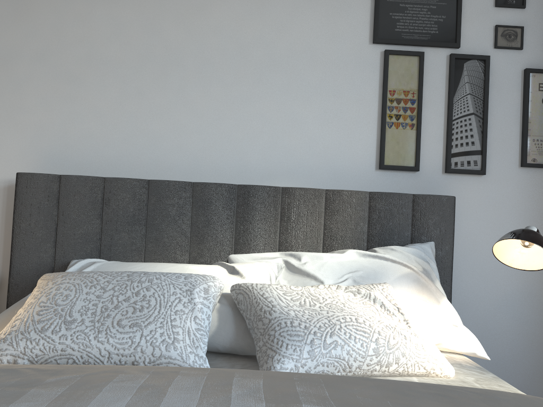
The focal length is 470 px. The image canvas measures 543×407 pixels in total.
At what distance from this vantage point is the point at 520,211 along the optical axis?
1.97 metres

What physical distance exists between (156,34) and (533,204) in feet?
5.69

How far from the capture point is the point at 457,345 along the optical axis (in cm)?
144

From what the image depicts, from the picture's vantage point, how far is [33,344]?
104cm

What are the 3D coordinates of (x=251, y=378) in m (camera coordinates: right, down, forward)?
(-0.04, 0.30, 0.84)

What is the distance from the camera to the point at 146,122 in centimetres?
196

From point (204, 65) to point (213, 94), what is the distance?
0.42ft

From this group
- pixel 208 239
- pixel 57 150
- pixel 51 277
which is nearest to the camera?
pixel 51 277

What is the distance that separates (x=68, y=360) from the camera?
1040mm

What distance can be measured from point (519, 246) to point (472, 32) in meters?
1.03

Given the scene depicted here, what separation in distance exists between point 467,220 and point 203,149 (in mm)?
1140

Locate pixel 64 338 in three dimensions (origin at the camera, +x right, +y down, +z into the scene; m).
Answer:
(-0.46, 0.28, 1.05)

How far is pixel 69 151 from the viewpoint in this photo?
76.6 inches

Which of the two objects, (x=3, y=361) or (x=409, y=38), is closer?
(x=3, y=361)

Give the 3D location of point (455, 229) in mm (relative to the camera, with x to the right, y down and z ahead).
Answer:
(766, 73, 1959)

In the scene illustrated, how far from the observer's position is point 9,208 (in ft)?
6.35

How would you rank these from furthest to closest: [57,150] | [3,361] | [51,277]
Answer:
[57,150]
[51,277]
[3,361]

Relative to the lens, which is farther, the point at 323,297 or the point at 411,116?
the point at 411,116

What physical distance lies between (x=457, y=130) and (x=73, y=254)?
161 centimetres

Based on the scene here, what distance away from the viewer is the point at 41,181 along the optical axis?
1.77 meters

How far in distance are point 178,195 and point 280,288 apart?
686mm

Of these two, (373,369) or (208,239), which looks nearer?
(373,369)

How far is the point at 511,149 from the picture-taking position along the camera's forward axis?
198cm
